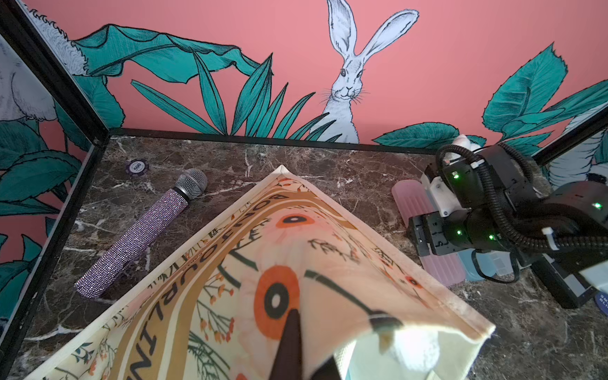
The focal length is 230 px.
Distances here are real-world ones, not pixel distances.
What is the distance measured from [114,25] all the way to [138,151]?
214mm

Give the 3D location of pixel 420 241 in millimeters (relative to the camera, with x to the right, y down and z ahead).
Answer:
(202, 84, 408)

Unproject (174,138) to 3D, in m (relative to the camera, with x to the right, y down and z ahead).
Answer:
(-0.289, -0.108, 0.524)

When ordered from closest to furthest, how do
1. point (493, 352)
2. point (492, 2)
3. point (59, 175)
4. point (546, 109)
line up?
point (492, 2) → point (493, 352) → point (59, 175) → point (546, 109)

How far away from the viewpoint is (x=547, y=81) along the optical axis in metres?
0.521

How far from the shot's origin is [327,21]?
39.3 centimetres

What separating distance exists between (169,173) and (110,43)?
8.77 inches

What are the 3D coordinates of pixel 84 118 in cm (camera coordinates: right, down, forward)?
(-45.2, -13.8, 47.9)

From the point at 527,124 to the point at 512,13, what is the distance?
343 mm

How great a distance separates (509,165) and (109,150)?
0.688 meters

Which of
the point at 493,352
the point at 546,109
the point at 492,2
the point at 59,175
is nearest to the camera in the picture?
the point at 492,2

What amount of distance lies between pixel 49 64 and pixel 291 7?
0.415 metres

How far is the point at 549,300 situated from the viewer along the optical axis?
0.480 m

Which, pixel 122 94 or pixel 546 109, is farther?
pixel 546 109

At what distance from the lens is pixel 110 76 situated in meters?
0.436

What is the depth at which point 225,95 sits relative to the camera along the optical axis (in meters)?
0.488

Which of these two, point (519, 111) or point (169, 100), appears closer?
point (169, 100)

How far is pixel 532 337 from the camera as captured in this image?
439mm

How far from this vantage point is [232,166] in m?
0.513

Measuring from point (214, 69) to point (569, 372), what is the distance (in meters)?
0.823

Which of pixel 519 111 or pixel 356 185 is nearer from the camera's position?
pixel 356 185

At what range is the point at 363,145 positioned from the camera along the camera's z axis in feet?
2.033

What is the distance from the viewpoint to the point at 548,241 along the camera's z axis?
0.805ft
